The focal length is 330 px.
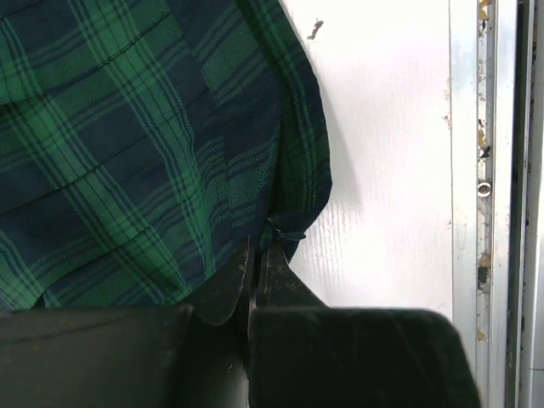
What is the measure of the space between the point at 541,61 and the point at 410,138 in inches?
2.90

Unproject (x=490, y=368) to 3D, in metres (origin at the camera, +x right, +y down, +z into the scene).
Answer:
(0.156, 0.115, 0.229)

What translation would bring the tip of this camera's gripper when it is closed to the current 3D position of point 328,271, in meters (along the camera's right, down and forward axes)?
(0.046, 0.030, 0.081)

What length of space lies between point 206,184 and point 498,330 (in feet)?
0.73

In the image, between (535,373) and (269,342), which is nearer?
(269,342)

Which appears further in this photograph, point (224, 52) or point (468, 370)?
point (224, 52)

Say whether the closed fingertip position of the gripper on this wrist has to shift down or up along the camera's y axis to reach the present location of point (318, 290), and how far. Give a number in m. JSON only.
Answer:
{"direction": "down", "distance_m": 0.044}

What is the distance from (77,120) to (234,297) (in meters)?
0.20

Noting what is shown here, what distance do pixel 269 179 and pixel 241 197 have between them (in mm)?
21

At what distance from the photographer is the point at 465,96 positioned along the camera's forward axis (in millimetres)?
188

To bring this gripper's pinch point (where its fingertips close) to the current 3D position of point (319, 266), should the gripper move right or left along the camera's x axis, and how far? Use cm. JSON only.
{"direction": "right", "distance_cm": 4.0}

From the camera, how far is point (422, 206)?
0.21m

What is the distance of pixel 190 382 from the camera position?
41 millimetres

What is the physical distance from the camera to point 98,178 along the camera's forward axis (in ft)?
0.75

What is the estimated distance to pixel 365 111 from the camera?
199 millimetres

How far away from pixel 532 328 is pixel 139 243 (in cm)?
26.7

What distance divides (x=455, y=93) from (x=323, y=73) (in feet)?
0.25

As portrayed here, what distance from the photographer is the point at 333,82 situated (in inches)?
7.81

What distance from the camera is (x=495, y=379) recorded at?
231 millimetres

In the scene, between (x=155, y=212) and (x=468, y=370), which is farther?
(x=155, y=212)

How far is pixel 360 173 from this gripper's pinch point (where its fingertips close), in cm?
9.4

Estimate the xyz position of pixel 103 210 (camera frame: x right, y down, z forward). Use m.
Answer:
(-0.118, 0.003, 0.232)

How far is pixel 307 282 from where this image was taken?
236mm

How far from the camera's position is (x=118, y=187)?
0.23m

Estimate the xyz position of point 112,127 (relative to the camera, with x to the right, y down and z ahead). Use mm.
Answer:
(-107, -52, 223)
